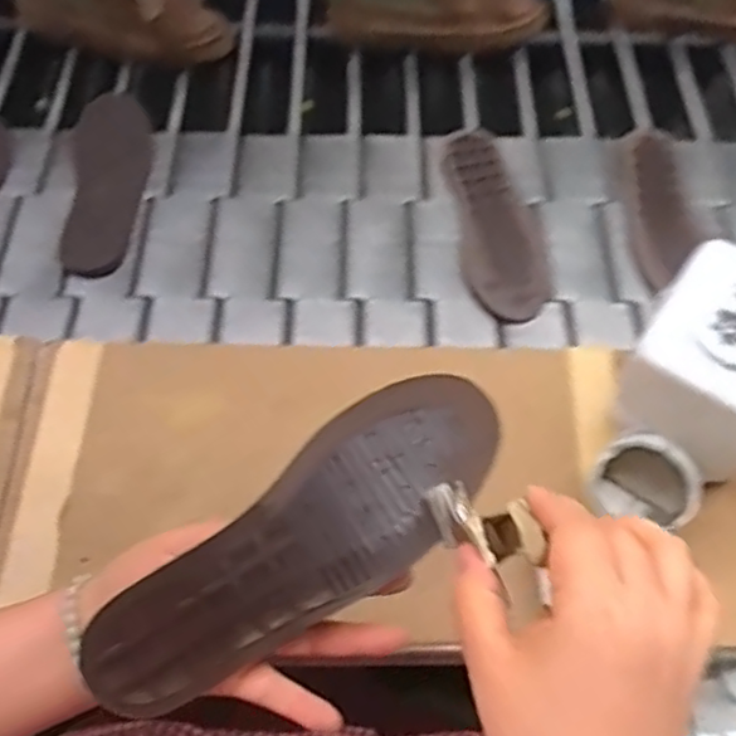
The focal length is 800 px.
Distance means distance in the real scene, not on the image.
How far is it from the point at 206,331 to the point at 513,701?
505 millimetres

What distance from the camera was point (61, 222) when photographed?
0.76 metres

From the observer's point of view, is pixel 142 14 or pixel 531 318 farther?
pixel 142 14

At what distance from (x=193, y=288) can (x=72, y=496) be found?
0.25 meters

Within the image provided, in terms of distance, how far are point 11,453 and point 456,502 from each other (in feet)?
1.20

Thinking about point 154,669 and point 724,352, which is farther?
point 724,352

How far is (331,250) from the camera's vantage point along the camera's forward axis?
769 mm

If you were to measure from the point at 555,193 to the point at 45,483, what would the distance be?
0.55m

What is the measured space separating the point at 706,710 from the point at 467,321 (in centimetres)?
36.9

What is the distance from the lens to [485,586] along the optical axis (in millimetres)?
325

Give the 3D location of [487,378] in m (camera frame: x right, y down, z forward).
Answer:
(0.095, 0.008, 0.634)

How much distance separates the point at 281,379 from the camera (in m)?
0.64

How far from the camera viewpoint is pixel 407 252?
0.77 m

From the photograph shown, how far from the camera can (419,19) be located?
0.98 meters

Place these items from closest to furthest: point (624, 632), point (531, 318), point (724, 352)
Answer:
1. point (624, 632)
2. point (724, 352)
3. point (531, 318)

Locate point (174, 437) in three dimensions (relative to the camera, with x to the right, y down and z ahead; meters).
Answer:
(-0.149, 0.053, 0.613)

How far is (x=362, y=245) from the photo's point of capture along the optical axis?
77.3 centimetres

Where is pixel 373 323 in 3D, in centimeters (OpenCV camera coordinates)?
(0.5, -3.9, 72.8)

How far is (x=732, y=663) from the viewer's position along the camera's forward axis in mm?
573

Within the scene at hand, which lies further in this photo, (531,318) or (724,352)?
(531,318)

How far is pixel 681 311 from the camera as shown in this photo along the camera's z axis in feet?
1.71

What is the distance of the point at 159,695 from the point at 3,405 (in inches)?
12.44

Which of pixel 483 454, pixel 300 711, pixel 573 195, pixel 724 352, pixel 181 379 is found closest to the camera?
pixel 300 711
